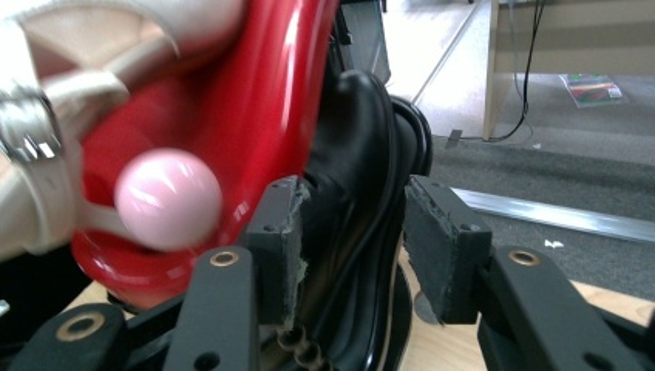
what's the real distance point (600, 265) to point (424, 53) Answer: roughly 172 centimeters
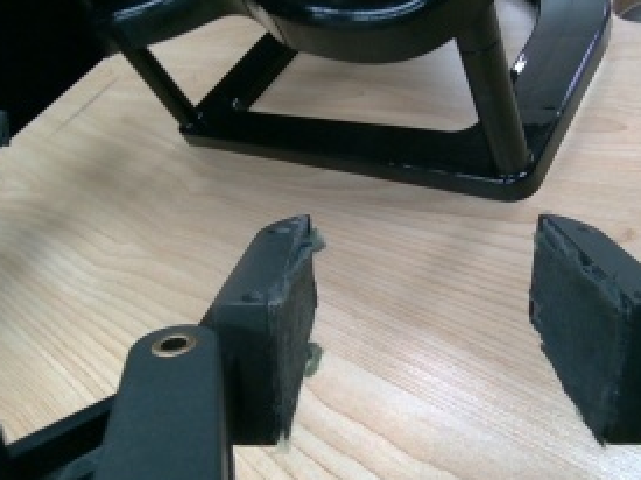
what's the real distance point (306, 73) to point (639, 101) Answer: roughly 23 centimeters
